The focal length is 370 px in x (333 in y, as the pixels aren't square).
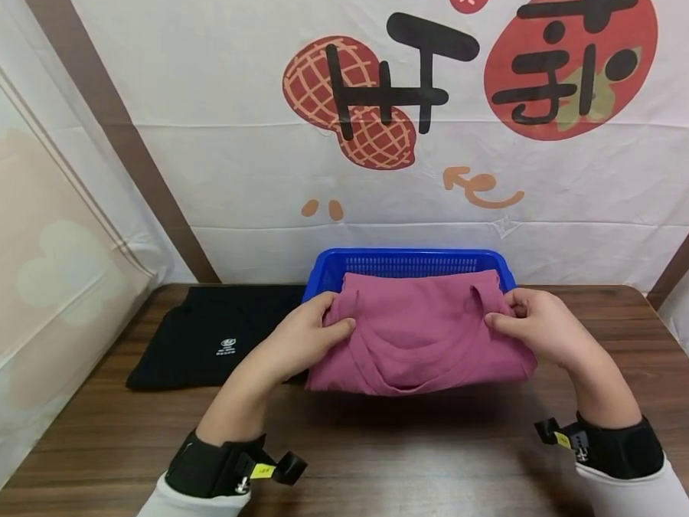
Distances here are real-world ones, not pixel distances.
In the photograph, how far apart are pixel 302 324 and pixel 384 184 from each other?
0.300 m

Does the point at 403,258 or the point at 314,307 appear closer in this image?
the point at 314,307

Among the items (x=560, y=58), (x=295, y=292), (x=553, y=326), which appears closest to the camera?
(x=553, y=326)

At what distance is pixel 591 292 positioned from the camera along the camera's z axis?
707mm

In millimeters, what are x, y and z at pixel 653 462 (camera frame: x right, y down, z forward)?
(298, 223, 312)

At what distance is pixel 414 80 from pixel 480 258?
37.2 centimetres

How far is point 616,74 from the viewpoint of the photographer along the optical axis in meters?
0.447

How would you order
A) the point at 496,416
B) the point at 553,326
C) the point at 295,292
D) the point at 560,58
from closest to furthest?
the point at 553,326, the point at 560,58, the point at 496,416, the point at 295,292

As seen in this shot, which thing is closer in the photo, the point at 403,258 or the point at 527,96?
the point at 527,96

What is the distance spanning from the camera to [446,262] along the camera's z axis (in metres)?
0.705

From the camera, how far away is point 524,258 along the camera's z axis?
68.6 cm

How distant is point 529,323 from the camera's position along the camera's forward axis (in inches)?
15.38

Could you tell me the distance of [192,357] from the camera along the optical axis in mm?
661

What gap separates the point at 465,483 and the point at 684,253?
2.088 feet

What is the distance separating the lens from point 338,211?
0.650 metres

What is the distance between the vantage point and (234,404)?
15.05 inches

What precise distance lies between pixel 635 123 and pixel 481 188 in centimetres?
25.6

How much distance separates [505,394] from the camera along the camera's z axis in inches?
22.17

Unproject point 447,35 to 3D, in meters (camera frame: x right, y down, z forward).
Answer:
(0.127, -0.312, 0.441)

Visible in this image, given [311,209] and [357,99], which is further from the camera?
[311,209]

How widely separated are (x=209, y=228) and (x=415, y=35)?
18.44 inches

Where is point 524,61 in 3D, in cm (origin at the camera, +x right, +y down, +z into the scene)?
(23.6, -29.3, 44.9)

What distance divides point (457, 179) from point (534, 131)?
0.473ft
